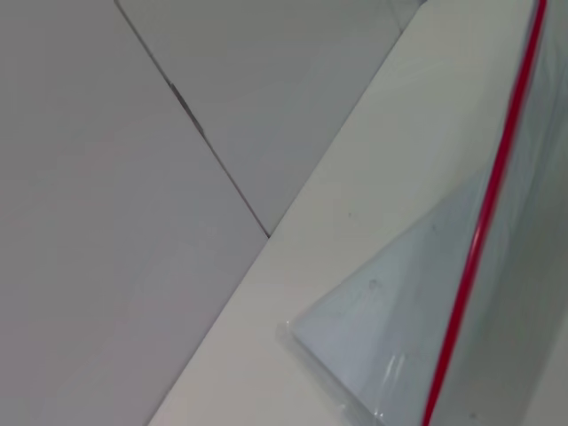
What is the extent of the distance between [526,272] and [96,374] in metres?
0.286

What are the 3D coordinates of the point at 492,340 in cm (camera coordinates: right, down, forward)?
(12.1, 7.1, 30.8)

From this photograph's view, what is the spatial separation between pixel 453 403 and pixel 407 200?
0.198 meters

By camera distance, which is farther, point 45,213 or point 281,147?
point 281,147

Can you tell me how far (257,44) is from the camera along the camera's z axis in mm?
504

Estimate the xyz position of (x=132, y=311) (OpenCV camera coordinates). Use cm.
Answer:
(-10.5, 6.9, 39.1)

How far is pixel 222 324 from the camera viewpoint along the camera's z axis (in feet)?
1.470

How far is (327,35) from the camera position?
596 millimetres

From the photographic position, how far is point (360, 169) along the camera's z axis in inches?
20.86

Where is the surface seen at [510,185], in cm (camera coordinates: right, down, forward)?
(17.2, -2.2, 40.2)

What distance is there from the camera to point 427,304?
1.155ft

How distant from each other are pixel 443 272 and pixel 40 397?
0.271 m

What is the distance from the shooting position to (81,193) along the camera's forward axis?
0.356 metres

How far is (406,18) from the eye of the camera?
752 millimetres

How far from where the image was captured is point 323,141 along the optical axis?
589mm

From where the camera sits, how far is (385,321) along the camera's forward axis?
0.359 metres

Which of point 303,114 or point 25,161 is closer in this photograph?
point 25,161

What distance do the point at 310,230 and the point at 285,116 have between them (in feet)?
0.403

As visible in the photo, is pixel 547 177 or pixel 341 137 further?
pixel 341 137

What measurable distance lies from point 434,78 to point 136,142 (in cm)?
36.1

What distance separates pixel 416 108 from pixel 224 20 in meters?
0.223
